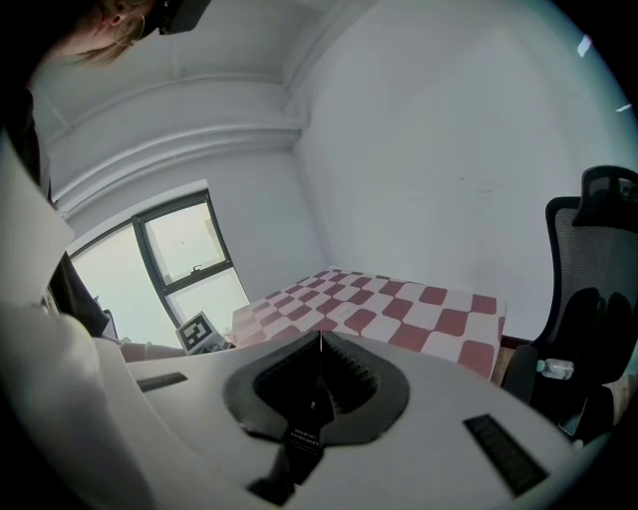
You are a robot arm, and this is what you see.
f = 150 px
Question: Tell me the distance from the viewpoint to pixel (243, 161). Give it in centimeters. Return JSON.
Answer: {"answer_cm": 135.3}

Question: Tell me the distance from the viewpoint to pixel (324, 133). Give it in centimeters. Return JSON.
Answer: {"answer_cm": 114.4}

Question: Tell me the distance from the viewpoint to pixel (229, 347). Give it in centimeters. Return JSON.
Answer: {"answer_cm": 23.4}

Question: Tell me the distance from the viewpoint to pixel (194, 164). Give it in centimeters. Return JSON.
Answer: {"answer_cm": 108.6}

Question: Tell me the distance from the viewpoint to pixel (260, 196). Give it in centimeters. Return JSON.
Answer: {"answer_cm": 149.3}

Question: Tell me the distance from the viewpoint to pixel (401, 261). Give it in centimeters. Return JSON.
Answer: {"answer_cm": 108.0}

